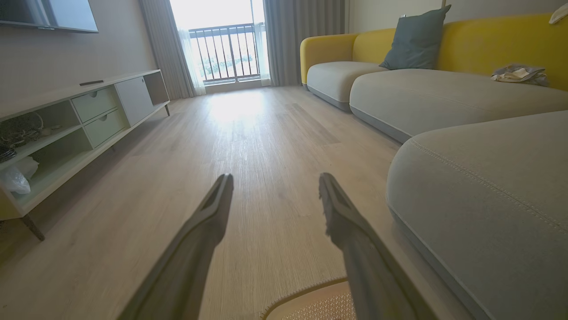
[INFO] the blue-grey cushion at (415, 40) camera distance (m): 1.528
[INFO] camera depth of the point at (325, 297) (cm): 45.0
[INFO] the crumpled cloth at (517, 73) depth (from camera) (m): 0.889
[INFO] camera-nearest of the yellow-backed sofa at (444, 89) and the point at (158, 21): yellow-backed sofa at (444, 89)
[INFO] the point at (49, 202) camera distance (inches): 42.0
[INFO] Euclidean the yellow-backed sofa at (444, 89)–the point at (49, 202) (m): 2.008
